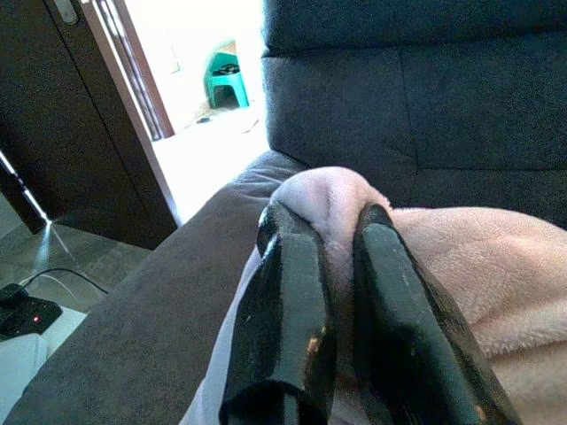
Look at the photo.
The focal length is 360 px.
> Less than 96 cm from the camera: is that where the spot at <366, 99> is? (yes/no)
Yes.
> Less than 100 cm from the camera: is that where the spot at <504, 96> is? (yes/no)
Yes.
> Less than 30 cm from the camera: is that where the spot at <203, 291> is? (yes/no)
No.
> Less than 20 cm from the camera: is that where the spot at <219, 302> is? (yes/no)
No.
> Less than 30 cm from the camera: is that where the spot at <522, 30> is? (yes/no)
No.
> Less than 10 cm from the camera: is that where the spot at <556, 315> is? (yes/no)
Yes.
